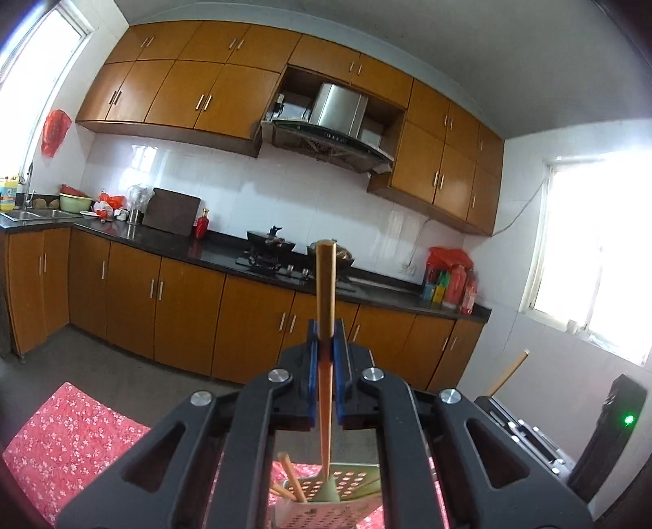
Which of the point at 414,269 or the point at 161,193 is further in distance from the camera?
the point at 414,269

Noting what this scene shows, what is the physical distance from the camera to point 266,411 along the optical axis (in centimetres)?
6.0

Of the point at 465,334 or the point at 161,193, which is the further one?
the point at 465,334

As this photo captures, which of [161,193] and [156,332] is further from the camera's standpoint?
[161,193]

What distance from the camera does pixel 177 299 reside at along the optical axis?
1179 millimetres

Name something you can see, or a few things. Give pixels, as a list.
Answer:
- wooden chopstick (326, 309)
- perforated metal holder (346, 484)
- red floral tablecloth (69, 440)

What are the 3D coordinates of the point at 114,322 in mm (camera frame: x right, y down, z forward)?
(-1289, 347, 1099)

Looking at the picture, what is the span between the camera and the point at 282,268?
1477mm

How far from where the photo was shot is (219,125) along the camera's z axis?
4.111ft

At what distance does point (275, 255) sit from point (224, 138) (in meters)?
0.827

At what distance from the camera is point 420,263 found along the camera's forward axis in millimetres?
2125

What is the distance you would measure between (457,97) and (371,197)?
1307 millimetres

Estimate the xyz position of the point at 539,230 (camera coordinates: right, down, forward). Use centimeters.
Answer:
(163.9, -27.4, 138.1)

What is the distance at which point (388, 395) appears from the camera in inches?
2.61

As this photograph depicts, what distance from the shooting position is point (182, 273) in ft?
3.825

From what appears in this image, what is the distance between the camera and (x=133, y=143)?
4.667 ft

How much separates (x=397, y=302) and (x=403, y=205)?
0.859 m

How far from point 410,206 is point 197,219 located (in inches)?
65.42
